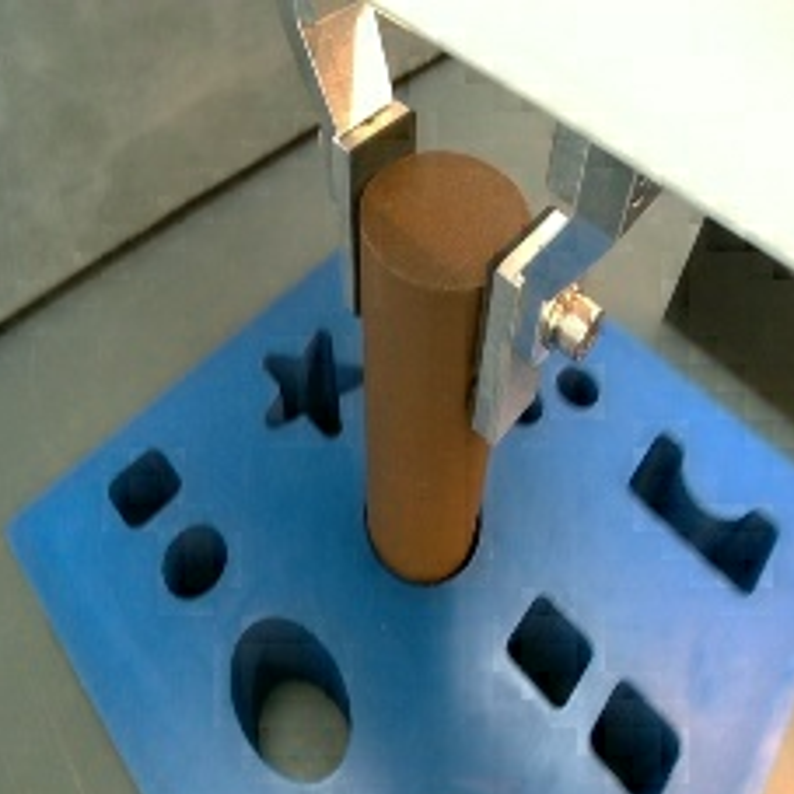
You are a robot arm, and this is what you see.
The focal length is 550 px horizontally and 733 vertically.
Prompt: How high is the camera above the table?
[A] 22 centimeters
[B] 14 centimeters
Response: [A]

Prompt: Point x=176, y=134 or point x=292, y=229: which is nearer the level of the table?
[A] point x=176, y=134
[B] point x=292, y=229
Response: [B]

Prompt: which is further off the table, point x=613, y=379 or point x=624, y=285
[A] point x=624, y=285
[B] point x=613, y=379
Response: [B]

